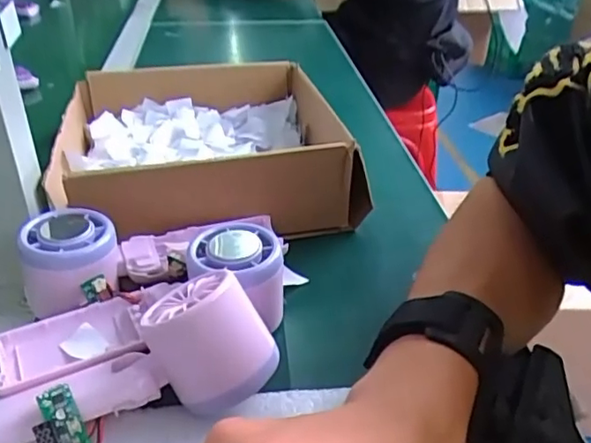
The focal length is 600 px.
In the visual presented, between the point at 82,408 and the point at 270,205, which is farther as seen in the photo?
the point at 270,205

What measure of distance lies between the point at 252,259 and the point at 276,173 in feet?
0.338

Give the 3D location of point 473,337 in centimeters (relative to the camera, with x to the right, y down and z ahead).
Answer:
(8.1, 5.3, 27.0)

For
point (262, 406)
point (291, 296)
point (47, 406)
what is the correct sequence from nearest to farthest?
point (47, 406) → point (262, 406) → point (291, 296)

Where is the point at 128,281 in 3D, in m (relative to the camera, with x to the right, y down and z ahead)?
(-0.109, 0.039, 0.388)

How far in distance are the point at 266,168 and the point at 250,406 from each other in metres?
0.178

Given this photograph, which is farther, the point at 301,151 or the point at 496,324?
the point at 301,151

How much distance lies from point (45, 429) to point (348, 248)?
25.4 centimetres

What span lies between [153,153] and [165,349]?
0.246 meters

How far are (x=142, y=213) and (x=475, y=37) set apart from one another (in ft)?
5.760

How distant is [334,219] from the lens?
456 mm

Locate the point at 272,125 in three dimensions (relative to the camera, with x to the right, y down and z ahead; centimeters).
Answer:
(-2.2, -9.2, 57.1)

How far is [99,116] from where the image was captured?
53.2 centimetres

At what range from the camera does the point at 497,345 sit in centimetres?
28.1

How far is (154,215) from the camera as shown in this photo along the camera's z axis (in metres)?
0.418

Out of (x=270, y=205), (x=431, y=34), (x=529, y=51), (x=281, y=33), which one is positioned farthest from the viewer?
(x=529, y=51)

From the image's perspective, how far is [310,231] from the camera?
45.4 cm

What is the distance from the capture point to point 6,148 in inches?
13.91

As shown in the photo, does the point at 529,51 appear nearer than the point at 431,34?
No

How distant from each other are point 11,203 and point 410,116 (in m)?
1.208

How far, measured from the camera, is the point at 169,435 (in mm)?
294

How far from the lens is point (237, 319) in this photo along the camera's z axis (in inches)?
11.70

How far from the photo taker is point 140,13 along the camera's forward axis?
97.4 centimetres
